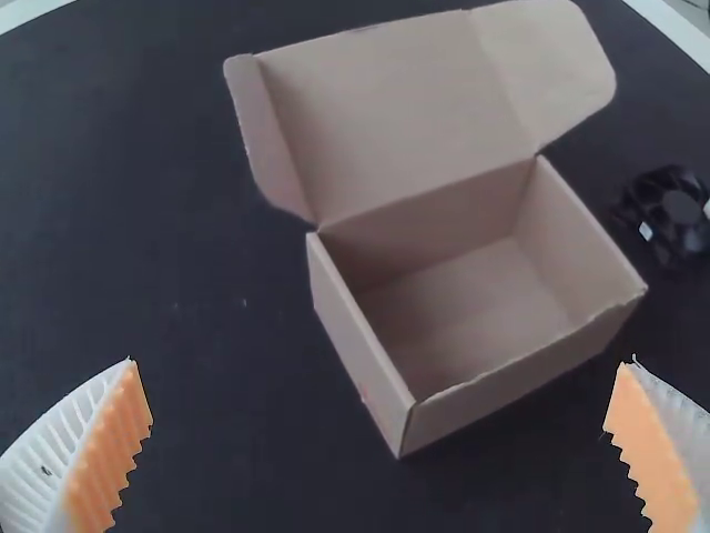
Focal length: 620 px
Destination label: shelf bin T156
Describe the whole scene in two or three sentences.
An open, empty cardboard box sits on a dark surface with its lid folded back. A small black fan-like object lies to the right of it. Two gripper fingers with ridged orange pads show at the lower left and lower right edges.
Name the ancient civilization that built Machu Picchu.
The Inca
Distance to the surface at (637,259) exceeds distance to the surface at (311,108) by how much? No need to be exact.
11 cm, approximately.
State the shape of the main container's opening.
The opening is rectangular.
Looking at this photo, what's the depth of the surface at (388,177)? No need to be exact.
Approximately 37 cm.
How far back from the lens is the surface at (314,184)? No need to be exact.
Close to 36 cm.
Depth to the box seen at (467,323), please. No need to be exact.
Its depth is about 43 cm.
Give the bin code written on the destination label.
T156
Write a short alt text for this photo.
Open cardboard box between two gripper fingers
